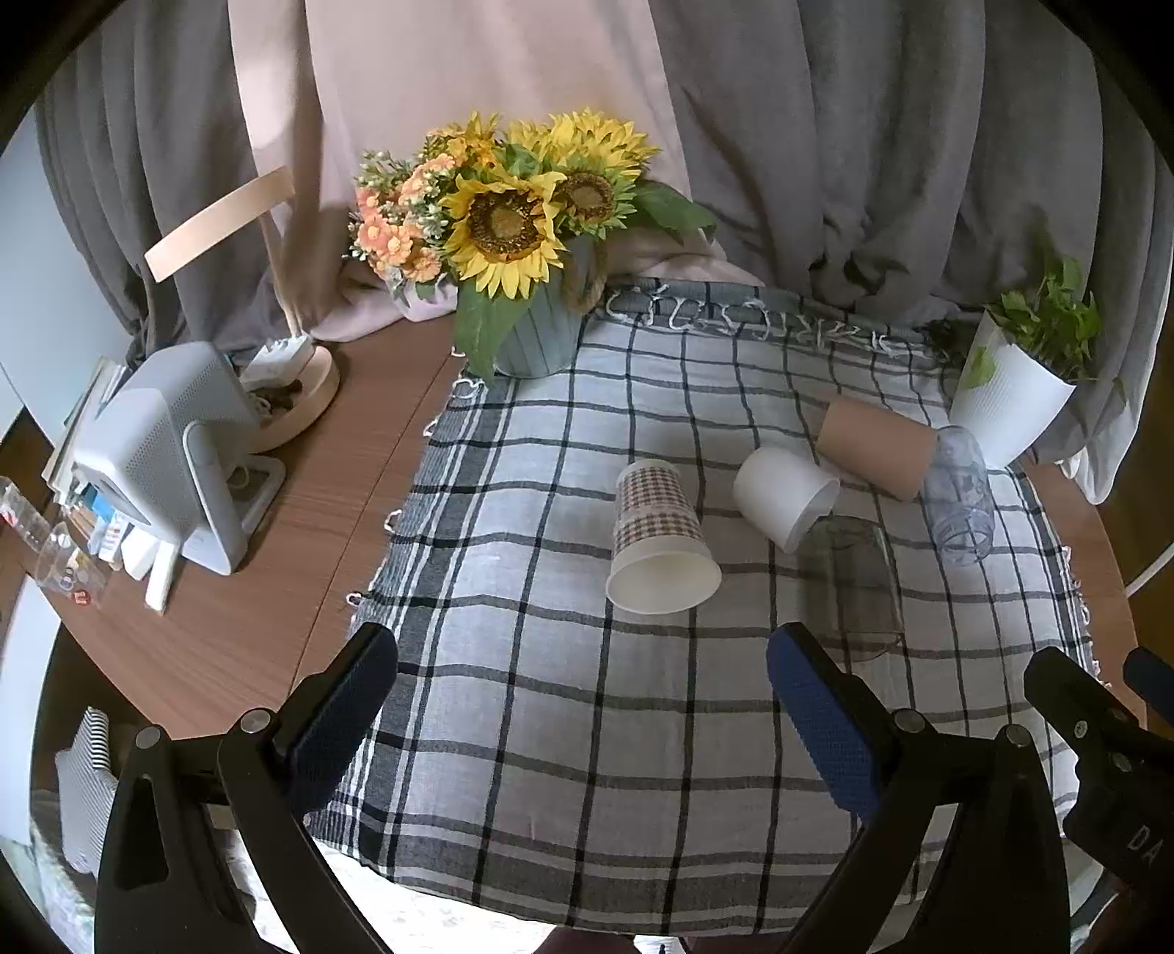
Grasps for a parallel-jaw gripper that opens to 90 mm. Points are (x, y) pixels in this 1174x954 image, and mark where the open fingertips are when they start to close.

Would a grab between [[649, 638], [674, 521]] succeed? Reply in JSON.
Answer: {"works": false, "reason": "finger_hits_object"}

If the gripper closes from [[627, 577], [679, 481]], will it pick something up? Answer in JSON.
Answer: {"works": false, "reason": "finger_hits_object"}

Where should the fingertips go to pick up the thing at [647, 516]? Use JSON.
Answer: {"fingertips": [[598, 528], [707, 525]]}

